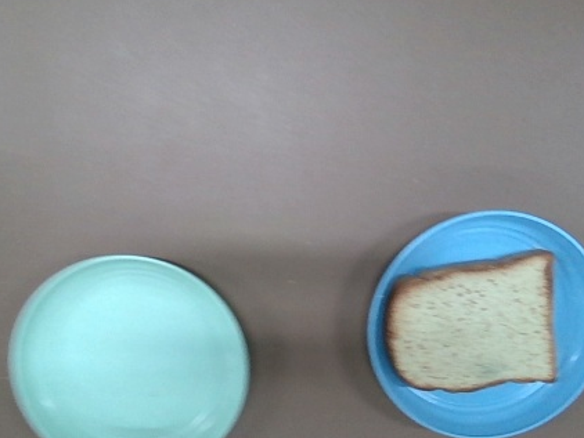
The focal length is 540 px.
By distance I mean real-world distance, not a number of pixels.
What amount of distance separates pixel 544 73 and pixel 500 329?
0.211 m

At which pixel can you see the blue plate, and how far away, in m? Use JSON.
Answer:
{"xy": [487, 413], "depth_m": 0.472}

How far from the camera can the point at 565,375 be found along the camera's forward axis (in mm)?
472

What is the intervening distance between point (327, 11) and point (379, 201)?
15.8 centimetres

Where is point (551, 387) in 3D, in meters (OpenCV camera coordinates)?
(0.223, 0.146, 0.472)

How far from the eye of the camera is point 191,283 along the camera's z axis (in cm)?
43.9

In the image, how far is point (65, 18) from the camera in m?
0.426

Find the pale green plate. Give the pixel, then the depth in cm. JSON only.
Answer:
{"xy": [126, 362], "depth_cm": 45.3}

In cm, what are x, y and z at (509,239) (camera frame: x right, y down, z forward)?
(18.0, 1.8, 46.3)

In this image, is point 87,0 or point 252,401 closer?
point 87,0

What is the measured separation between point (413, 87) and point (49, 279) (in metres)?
0.345

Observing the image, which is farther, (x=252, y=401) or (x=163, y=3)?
(x=252, y=401)

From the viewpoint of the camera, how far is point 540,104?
462 mm

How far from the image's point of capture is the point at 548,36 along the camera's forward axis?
0.457 m

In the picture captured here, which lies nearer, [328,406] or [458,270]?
[458,270]

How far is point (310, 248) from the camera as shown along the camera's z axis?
46.0 centimetres

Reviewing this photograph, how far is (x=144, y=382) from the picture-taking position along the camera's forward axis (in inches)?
17.96

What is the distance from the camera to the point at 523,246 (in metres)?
0.465

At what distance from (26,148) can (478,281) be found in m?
0.387
